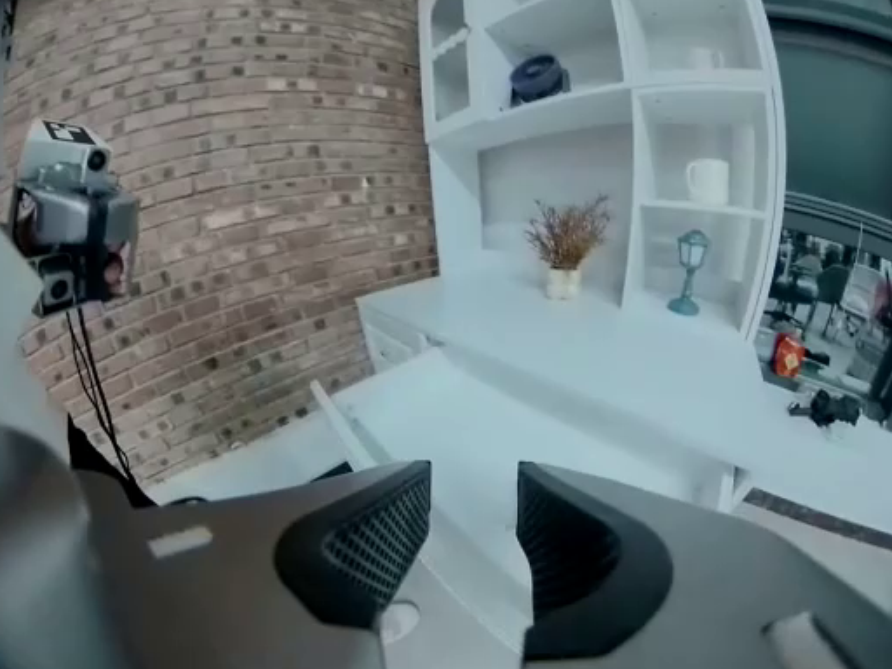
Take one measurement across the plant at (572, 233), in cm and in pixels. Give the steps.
Physical span ≈ 20.0 cm
Endpoints: (526, 237), (603, 231)
Span in the image = sqrt((603 - 526)^2 + (237 - 231)^2) = 77 px
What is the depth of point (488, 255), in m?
1.142
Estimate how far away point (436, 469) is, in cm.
37.4
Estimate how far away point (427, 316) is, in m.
0.639
